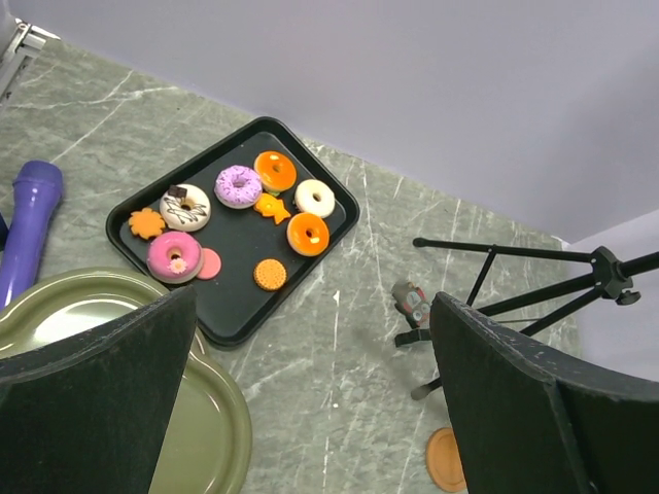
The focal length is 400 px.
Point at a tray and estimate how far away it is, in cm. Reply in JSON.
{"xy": [232, 306], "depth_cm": 56.0}
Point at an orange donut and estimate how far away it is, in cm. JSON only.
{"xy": [307, 232], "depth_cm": 63.2}
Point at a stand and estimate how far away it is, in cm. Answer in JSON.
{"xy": [610, 282], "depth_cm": 48.2}
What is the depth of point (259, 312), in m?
0.57
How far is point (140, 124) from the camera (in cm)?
59.7
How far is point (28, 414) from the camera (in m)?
0.07
